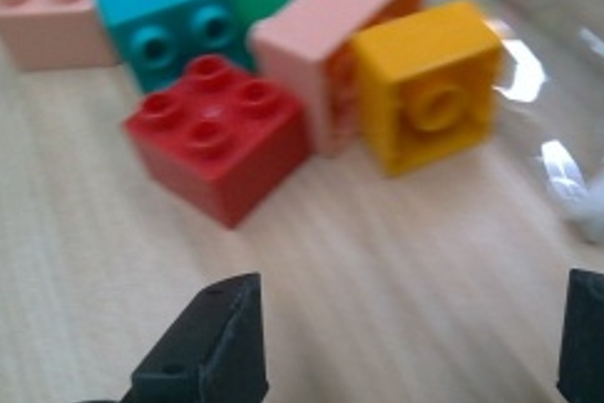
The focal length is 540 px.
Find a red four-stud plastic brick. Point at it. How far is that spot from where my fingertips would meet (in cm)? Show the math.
Where the fingertips would meet: pixel (412, 302), depth ≈ 11.2 cm
Red four-stud plastic brick: pixel (215, 128), depth ≈ 12.4 cm
Ahead = object depth - fingertip depth = 12.4 - 11.2 = 1.2 cm
Right of the fingertips ≈ -4.4 cm
Down from the fingertips ≈ -3.9 cm
Total distance = √(ahead² + right² + down²) = √(1.2² + (-4.4)² + (-3.9)²) = 6.0 cm
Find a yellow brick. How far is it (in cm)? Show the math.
Location: (426, 53)
Edge pixels: (360, 109), (502, 61)
Apparent span = √((502 - 360)² + (109 - 61)²) = 150 px
Real span ≈ 3.5 cm
Distance from the camera = focal length · real span / apparent span = 540 · 3.5 / 150 = 12.6 cm
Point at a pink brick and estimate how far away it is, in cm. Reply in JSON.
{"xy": [299, 41], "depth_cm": 12.4}
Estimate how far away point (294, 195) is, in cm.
14.1
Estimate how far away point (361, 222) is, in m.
0.136
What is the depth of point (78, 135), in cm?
15.4
